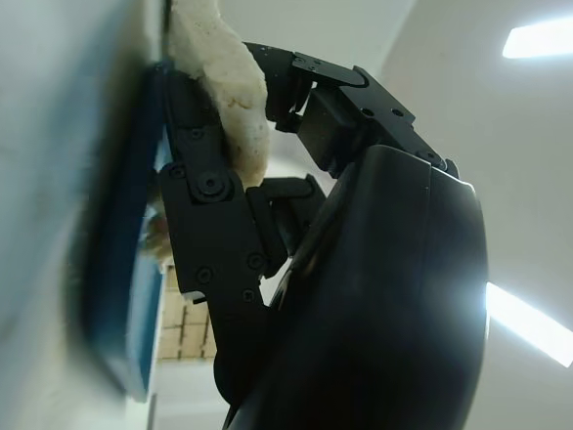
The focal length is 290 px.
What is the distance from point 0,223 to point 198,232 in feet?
0.126

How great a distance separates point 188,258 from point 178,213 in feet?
0.040

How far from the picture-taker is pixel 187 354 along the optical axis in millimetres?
3868

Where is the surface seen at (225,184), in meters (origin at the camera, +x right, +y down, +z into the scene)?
(-0.017, -0.008, 0.080)

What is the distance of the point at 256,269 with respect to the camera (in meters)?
0.075

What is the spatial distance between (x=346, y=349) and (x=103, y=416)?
0.148 meters

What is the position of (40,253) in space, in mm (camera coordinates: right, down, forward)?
(-51, 8, 59)

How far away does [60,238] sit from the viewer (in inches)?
2.67

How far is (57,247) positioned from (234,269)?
4.2 cm

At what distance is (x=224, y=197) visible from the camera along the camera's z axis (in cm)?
7.9

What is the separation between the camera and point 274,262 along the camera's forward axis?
0.079 m

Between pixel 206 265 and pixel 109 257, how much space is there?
0.043m

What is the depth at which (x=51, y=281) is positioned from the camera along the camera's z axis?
0.066 m

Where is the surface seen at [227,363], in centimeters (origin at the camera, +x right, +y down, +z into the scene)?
(-1.3, 3.4, 6.7)

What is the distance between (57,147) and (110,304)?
55 mm

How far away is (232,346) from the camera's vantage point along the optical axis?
6.8cm

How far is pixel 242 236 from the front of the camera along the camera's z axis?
77 mm

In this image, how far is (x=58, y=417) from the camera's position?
0.260 feet
